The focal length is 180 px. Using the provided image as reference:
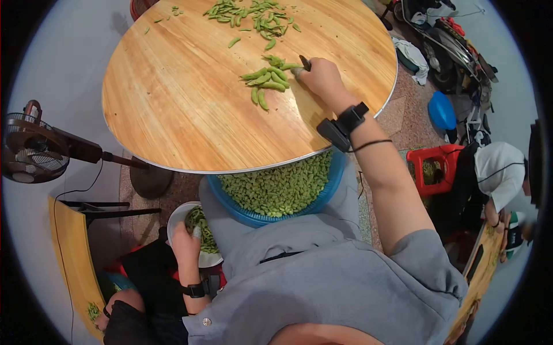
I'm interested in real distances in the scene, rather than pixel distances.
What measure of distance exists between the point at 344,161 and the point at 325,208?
15.4cm

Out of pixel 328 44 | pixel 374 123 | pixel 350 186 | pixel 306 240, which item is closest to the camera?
pixel 374 123

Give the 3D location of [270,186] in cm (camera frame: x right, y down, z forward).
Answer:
(-0.9, 6.2, 50.2)

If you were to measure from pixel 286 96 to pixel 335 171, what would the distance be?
28.5 cm

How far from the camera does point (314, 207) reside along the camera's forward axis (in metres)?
0.497

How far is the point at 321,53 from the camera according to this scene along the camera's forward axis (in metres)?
0.389

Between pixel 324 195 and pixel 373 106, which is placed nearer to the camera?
pixel 373 106

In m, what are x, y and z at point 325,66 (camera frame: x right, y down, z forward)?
(0.098, -0.191, 0.291)

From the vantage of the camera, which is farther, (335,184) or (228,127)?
(335,184)

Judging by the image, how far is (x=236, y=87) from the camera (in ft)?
1.199

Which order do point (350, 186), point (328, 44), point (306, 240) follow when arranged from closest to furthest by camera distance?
point (306, 240), point (328, 44), point (350, 186)

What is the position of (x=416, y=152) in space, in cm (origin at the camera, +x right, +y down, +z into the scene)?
(113.7, -10.1, 107.0)

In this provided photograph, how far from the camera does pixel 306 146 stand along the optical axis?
1.144ft

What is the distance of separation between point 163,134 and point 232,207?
0.908ft

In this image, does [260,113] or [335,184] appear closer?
[260,113]

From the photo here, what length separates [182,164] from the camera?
1.111 feet

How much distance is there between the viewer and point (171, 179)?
42.44 inches

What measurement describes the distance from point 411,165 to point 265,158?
141.1 centimetres

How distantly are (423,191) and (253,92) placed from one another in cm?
134.3

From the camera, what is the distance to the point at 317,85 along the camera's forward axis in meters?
0.298

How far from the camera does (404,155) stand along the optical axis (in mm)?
1140

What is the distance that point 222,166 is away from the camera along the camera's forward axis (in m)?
0.339

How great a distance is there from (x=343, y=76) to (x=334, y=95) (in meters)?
0.152
